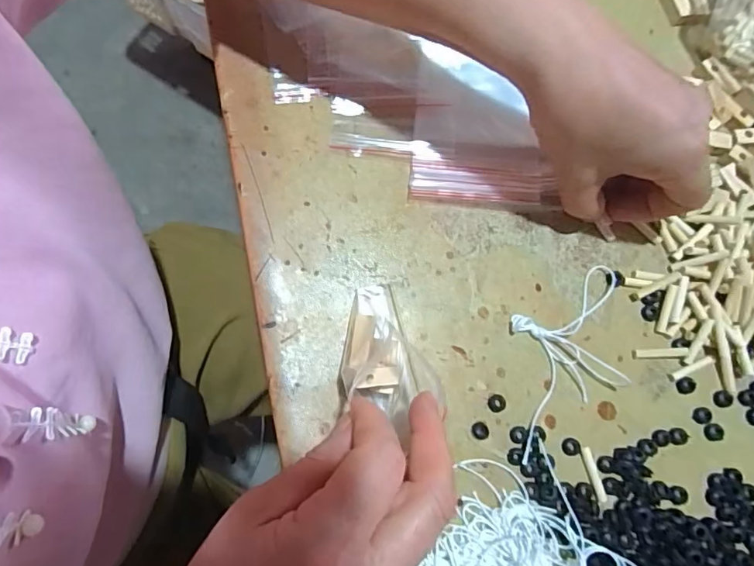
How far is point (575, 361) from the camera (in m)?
0.300
